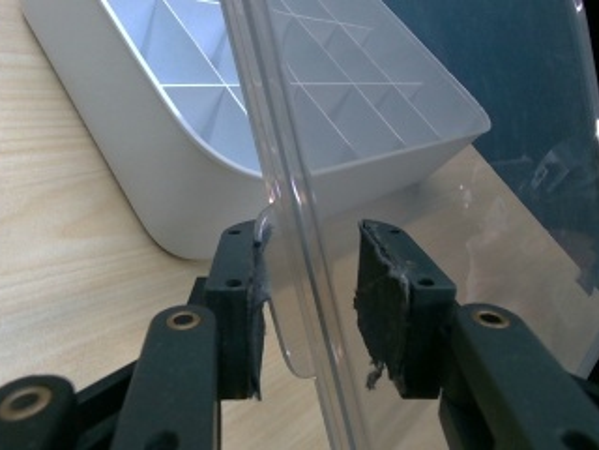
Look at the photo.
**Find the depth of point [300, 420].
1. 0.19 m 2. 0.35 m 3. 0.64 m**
1

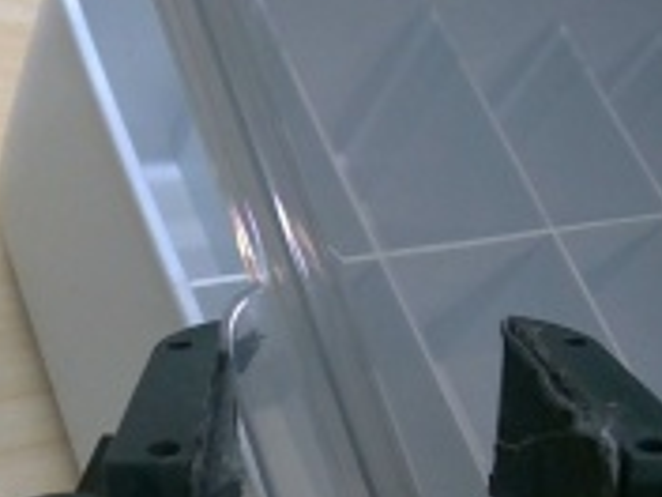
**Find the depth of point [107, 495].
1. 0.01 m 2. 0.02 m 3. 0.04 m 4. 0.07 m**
4

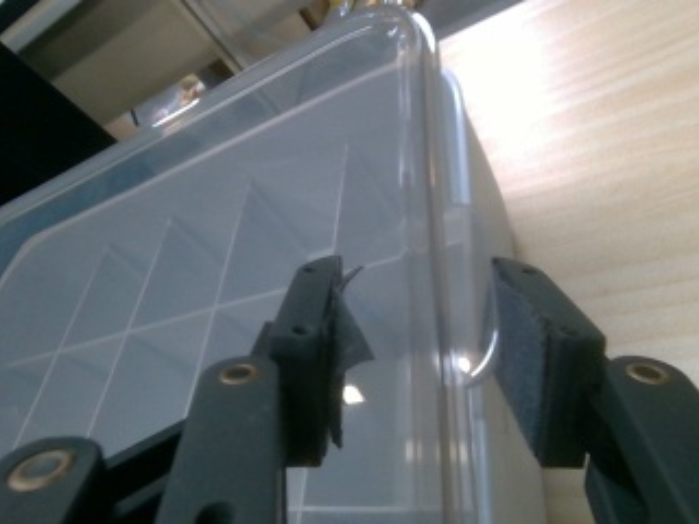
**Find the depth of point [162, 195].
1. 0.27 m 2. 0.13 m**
1

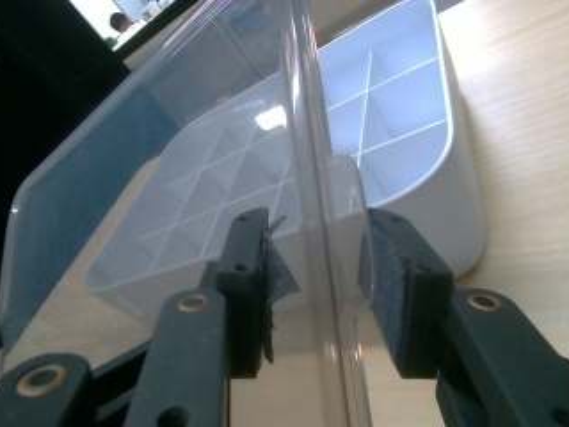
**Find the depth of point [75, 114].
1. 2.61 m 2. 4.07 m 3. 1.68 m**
3

